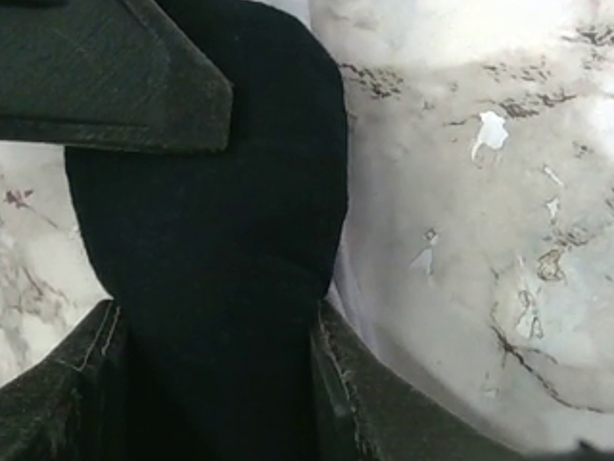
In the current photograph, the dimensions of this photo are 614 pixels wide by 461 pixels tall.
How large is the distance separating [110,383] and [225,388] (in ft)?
0.084

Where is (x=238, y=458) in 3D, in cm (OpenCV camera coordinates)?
(-1.2, 3.9, 12.8)

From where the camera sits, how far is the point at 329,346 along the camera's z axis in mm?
116

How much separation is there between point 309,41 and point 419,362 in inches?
2.63

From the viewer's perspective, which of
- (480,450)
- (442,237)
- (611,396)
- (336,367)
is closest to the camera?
(480,450)

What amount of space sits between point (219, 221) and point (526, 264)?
5.6cm

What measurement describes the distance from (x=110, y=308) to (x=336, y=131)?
55mm

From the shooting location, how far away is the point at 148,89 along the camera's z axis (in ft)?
0.413

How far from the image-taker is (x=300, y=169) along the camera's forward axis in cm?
13.9

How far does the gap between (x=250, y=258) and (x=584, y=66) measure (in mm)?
70

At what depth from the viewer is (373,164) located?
0.161 metres

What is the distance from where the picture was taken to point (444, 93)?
6.07 inches

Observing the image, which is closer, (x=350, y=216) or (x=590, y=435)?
(x=590, y=435)

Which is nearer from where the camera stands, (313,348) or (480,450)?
(480,450)

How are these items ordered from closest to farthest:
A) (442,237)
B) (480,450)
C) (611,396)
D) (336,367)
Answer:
1. (480,450)
2. (336,367)
3. (611,396)
4. (442,237)

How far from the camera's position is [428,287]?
14.9cm

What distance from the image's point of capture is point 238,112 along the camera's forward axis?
0.140 meters

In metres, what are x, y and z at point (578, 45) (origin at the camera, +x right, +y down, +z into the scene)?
(0.049, -0.034, 0.140)

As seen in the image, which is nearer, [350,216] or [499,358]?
[499,358]

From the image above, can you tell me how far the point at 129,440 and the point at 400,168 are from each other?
2.97 inches

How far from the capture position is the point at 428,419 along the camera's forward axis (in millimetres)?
88

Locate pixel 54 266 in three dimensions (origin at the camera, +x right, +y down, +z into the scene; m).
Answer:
(-0.074, 0.010, 0.217)

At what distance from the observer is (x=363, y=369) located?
0.345ft
